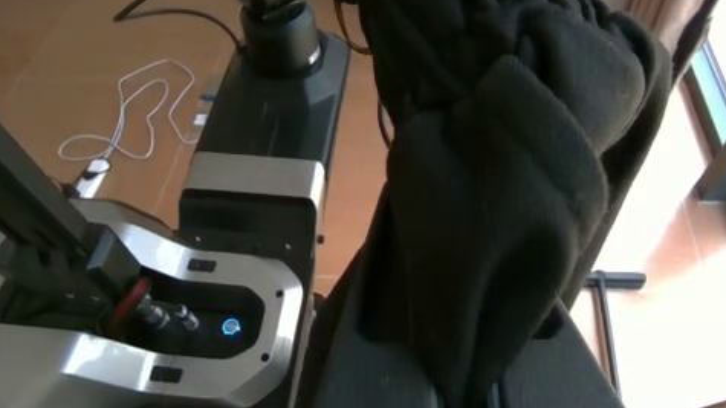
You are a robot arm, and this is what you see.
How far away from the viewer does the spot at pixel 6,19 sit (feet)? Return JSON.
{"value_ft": 7.5}
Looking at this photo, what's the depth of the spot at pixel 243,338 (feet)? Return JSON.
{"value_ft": 1.5}
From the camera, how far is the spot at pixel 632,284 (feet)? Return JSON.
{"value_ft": 4.0}
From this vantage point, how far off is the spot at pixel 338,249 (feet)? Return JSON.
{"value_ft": 4.6}
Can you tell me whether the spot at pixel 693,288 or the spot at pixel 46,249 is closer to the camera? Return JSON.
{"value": "spot at pixel 46,249"}
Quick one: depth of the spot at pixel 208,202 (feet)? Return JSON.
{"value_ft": 1.7}
